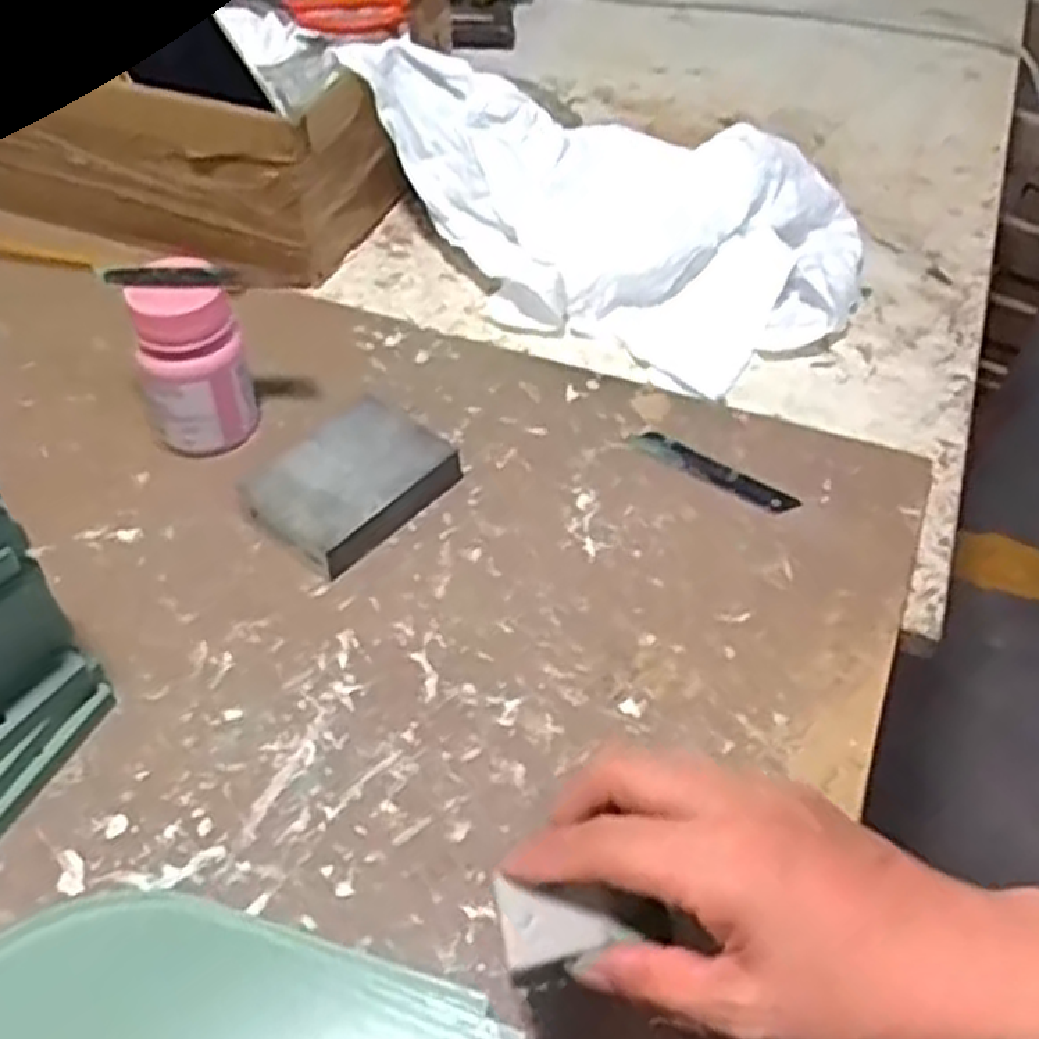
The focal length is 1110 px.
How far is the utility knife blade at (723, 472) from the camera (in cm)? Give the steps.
Edges: (637, 435), (791, 510)
Real span ≈ 9.7 cm
Span in the image = sqrt((791 - 637)^2 + (510 - 435)^2) = 171 px
Distance from the camera = focal length * real span / span in the image = 1110 * 9.7 / 171 = 63.0 cm
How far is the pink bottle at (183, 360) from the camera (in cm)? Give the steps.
Edges: (174, 287), (213, 455)
Real span ≈ 9.4 cm
Span in the image = sqrt((213 - 174)^2 + (455 - 287)^2) = 172 px
Distance from the camera = focal length * real span / span in the image = 1110 * 9.4 / 172 = 60.7 cm
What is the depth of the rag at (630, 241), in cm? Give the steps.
Edges: (385, 129), (862, 245)
Real span ≈ 33.1 cm
Span in the image = sqrt((862 - 385)^2 + (245 - 129)^2) = 491 px
Distance from the camera = focal length * real span / span in the image = 1110 * 33.1 / 491 = 74.8 cm
